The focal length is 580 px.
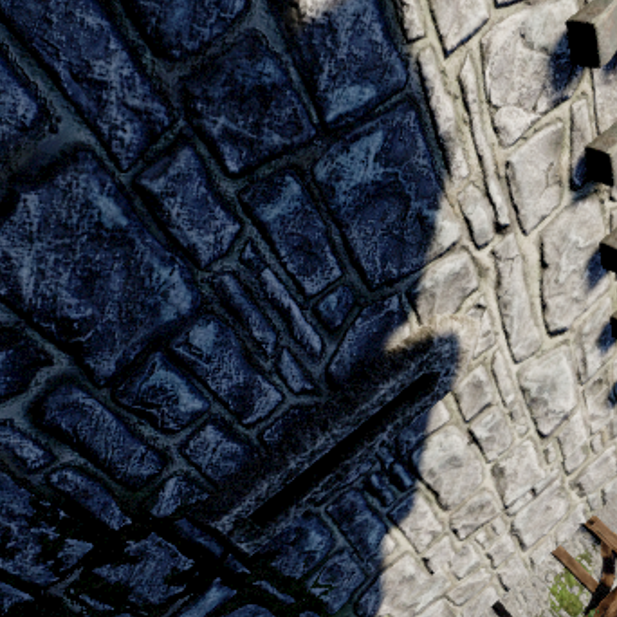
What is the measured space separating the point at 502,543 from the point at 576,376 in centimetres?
231

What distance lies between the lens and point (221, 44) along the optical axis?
8.75 feet

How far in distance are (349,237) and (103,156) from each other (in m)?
1.59

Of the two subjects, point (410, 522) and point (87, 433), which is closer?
point (87, 433)

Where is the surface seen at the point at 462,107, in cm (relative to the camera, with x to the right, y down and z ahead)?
(95, -126, 355)

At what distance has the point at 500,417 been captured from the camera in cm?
556

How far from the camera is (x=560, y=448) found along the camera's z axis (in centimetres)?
644

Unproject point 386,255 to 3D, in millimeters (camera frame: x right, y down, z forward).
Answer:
(517, -367, 3864)

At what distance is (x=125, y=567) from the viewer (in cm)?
413

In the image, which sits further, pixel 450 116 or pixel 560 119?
pixel 560 119

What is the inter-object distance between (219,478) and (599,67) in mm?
3726

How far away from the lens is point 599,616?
1195cm

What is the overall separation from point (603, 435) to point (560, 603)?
3656cm

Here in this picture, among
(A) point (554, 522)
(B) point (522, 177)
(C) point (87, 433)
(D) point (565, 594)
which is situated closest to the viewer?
(C) point (87, 433)

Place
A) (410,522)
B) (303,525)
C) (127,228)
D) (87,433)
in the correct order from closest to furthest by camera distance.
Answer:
(127,228) → (87,433) → (303,525) → (410,522)

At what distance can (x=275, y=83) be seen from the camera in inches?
114

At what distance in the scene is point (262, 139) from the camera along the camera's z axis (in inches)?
119

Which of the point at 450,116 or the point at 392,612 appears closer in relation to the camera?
the point at 450,116

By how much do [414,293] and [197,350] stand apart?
5.30ft

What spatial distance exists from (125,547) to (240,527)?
81 cm

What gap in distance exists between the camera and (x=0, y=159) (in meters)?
2.46

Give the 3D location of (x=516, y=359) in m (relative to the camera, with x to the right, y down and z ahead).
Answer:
(1.82, 0.43, 5.22)

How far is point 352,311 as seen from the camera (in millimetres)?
3966
